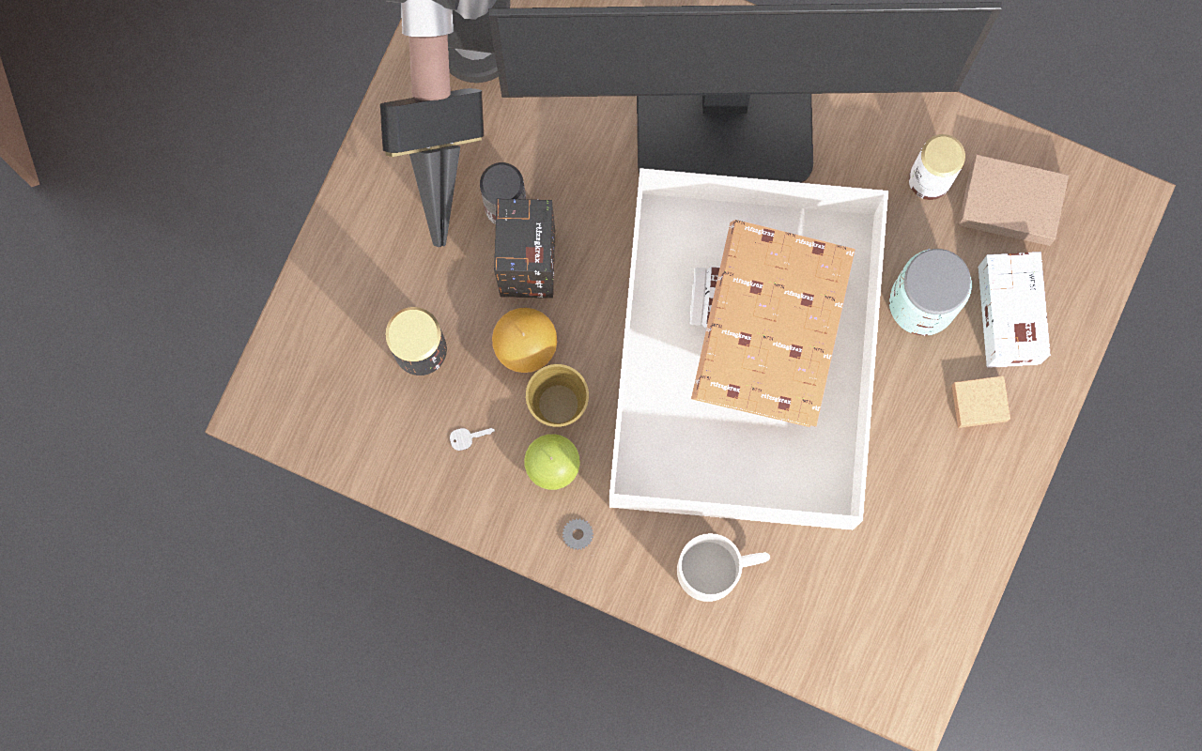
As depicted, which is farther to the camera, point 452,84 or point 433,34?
point 452,84

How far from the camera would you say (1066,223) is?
311.2 centimetres

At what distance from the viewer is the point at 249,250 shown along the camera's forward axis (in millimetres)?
3997

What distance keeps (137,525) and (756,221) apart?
1.311 meters

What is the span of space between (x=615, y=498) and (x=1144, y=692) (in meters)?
1.308

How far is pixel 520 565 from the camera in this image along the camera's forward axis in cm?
305.0

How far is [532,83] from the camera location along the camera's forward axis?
293.1 cm

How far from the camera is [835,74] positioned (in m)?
2.910

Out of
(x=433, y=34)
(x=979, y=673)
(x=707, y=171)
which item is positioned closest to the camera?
(x=433, y=34)

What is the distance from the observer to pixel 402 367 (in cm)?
306.1

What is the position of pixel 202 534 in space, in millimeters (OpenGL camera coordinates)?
(-629, -251, -3929)

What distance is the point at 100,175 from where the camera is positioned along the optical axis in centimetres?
401.6

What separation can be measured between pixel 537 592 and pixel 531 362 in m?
0.956

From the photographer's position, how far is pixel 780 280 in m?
2.983

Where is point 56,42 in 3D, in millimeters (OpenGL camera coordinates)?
(-885, 542, -4050)

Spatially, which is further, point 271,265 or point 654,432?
point 271,265

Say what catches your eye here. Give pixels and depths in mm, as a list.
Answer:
- box (525,248): 2932 mm
- can (416,341): 2968 mm

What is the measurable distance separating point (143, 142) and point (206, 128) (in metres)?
0.104
